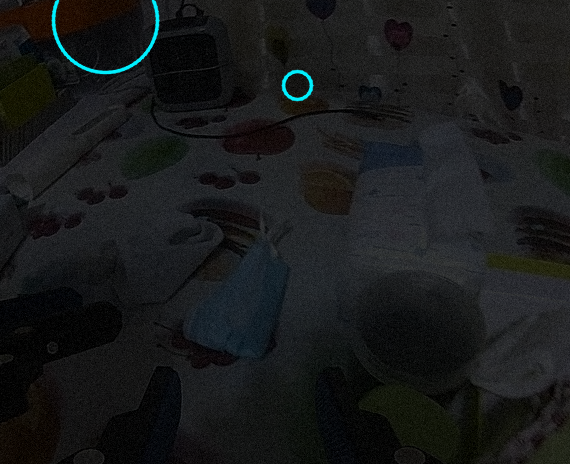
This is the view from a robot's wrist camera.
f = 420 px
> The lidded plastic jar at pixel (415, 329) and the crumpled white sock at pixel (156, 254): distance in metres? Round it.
Around 0.17 metres.
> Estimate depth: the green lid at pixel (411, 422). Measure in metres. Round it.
Depth: 0.15 metres.
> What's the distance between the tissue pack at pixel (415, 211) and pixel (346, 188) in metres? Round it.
The distance is about 0.15 metres.
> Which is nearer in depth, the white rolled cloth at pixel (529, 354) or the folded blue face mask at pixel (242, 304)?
The white rolled cloth sits closer.
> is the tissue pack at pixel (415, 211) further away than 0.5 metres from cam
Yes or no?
No
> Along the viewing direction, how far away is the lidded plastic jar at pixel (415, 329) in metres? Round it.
Depth: 0.19 metres.
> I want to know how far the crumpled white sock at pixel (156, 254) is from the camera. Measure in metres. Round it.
About 0.27 metres.
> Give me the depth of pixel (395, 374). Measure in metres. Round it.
0.17 metres.
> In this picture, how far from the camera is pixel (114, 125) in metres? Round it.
Looks like 0.54 metres.
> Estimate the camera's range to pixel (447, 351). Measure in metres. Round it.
Somewhere near 0.18 metres.
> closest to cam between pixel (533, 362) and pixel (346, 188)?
Closer: pixel (533, 362)
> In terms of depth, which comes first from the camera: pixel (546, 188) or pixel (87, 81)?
Pixel (546, 188), it seems.
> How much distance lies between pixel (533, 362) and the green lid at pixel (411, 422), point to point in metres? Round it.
I'd say 0.07 metres.
